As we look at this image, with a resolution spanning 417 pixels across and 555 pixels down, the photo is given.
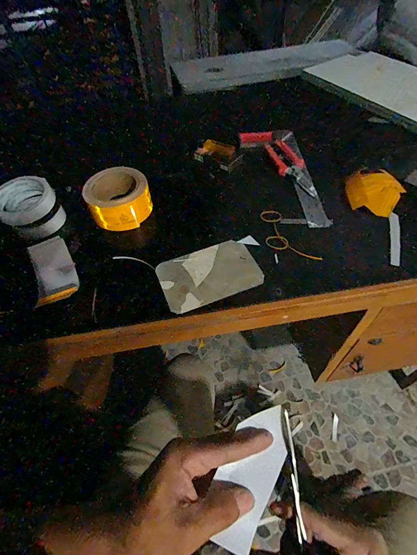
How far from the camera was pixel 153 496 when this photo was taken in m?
0.243

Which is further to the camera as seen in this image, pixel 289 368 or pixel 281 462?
pixel 289 368

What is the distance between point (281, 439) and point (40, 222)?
49.4cm

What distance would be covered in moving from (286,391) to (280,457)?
0.868 m

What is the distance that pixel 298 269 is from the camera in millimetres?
471

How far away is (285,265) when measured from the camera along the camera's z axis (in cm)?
47.5

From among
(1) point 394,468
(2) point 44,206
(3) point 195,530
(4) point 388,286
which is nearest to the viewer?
(3) point 195,530

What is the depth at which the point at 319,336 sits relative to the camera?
1176mm

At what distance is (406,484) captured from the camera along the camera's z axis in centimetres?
90.7

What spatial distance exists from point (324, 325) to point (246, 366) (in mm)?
329

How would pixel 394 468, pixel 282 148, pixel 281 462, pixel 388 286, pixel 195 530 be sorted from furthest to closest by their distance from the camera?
pixel 394 468
pixel 282 148
pixel 388 286
pixel 281 462
pixel 195 530

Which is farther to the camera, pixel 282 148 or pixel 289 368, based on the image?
pixel 289 368

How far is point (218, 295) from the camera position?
1.456 feet

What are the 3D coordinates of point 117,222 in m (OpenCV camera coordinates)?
(-0.154, -0.093, 0.513)

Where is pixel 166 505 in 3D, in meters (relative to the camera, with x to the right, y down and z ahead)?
(-0.033, 0.181, 0.240)

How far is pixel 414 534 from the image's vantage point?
1.546 feet

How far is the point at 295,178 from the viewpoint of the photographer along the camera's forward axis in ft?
1.928

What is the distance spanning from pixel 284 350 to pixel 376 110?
2.697 feet

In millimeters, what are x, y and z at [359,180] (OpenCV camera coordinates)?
(270, -174, 543)

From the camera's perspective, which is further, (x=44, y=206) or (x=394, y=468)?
(x=394, y=468)

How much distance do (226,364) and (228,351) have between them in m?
0.049

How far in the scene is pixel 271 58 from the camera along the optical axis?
39.64 inches

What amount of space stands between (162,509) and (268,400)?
2.943 feet
